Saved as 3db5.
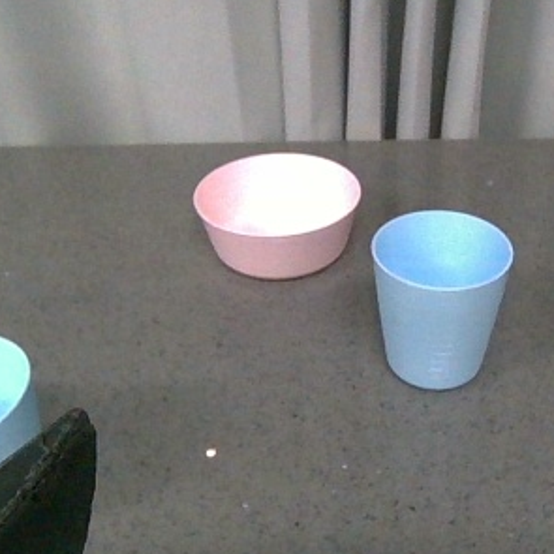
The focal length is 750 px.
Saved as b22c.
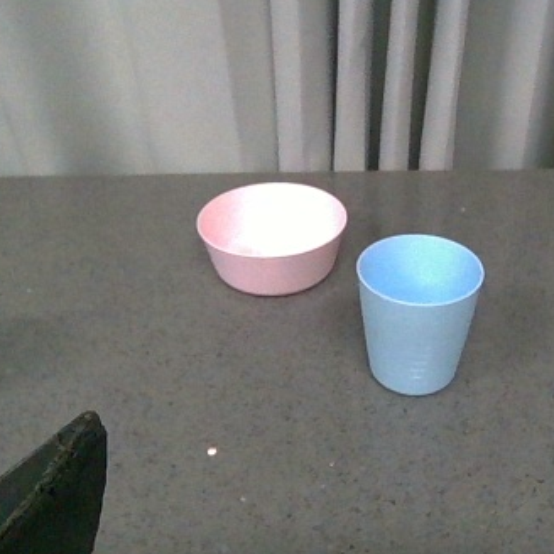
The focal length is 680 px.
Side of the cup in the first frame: right.
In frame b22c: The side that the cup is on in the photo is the right.
